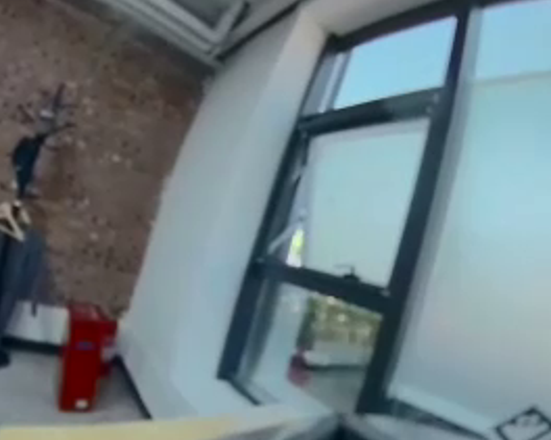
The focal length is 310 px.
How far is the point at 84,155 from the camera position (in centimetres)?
222.8

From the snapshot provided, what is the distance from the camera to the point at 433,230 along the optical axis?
1.004 meters

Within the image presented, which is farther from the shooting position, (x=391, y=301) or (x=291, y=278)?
(x=291, y=278)

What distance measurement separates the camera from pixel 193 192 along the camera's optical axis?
6.729ft

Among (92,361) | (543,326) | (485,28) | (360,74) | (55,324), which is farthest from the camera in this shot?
(55,324)

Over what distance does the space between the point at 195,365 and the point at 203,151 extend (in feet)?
4.525

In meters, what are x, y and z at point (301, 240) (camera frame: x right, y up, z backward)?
(0.140, -0.113, -1.716)

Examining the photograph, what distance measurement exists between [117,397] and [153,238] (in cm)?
117.7

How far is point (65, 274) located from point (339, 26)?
8.289ft

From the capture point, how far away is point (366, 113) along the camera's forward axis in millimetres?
1443

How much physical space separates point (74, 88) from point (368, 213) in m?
2.252

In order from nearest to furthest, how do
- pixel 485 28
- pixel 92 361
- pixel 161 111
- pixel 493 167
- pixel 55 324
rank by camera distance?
1. pixel 493 167
2. pixel 485 28
3. pixel 92 361
4. pixel 55 324
5. pixel 161 111

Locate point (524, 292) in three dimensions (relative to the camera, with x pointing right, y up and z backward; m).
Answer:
(0.740, -0.205, -0.738)

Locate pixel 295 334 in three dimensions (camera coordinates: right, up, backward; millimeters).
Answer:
(95, -614, -1611)

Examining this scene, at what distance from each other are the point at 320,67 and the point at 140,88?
143.4cm

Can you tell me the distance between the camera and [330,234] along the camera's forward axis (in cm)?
156.5

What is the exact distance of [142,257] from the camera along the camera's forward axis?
2.512 metres

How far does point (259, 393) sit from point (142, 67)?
2.512 m

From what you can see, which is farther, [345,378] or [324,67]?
[324,67]

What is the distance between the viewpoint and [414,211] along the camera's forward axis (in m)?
1.035

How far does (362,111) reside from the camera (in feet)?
4.801

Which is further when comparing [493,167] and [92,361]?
[92,361]

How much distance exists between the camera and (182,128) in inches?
105.23
